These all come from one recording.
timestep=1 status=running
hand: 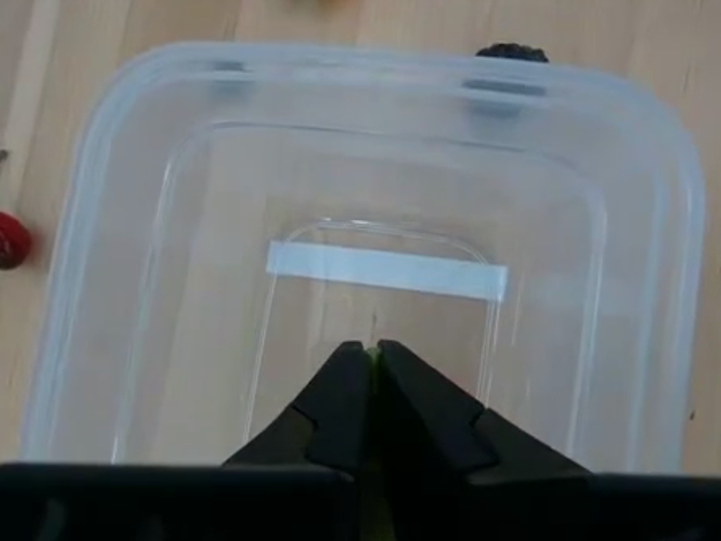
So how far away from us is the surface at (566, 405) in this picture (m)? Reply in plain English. Maybe 0.173 m.
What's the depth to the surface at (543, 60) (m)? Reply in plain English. 0.175 m, roughly.
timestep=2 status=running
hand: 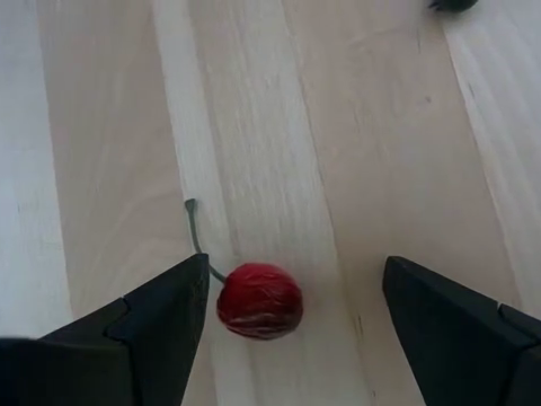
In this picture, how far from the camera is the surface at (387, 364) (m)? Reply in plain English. I'd say 0.105 m.
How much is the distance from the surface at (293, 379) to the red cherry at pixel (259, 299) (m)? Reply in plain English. The distance is about 0.030 m.
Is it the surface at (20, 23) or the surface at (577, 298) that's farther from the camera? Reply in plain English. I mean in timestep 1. The surface at (20, 23), it's more distant.
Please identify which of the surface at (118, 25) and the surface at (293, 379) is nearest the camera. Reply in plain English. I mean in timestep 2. Pretty sure it's the surface at (293, 379).
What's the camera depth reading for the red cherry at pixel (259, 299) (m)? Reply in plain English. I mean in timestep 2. It's about 0.100 m away.
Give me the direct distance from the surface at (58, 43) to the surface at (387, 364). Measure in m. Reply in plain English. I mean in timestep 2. Around 0.164 m, point to point.
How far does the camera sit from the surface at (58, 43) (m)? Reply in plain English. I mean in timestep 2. 0.141 m or so.
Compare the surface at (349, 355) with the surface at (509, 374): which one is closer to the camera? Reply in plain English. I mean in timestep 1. The surface at (349, 355) is closest.
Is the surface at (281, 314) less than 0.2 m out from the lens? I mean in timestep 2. yes
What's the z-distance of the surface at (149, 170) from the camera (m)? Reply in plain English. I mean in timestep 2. That's 0.125 m.
